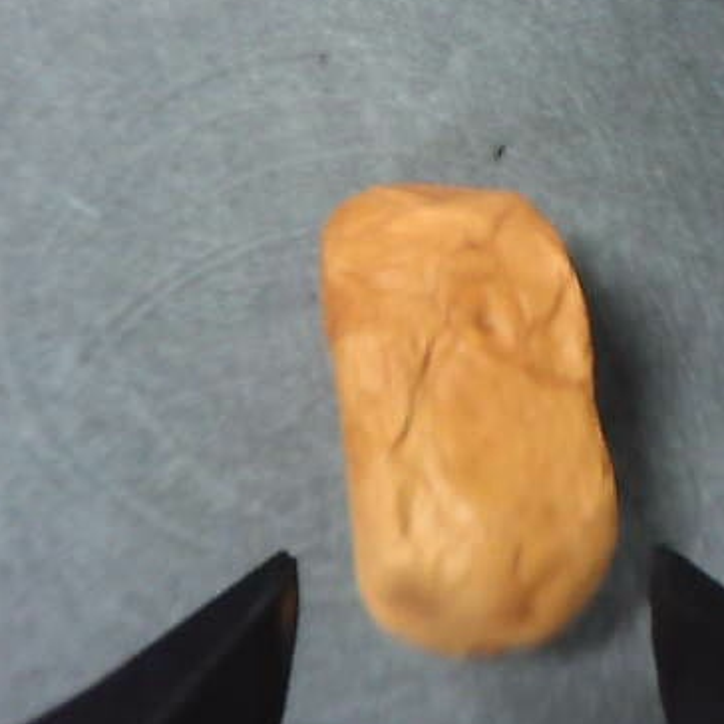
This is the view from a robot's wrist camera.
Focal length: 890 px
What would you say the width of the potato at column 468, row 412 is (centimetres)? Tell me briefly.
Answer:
Approximately 4.5 cm.
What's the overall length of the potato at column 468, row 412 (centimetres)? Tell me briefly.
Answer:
8.6 cm, roughly.
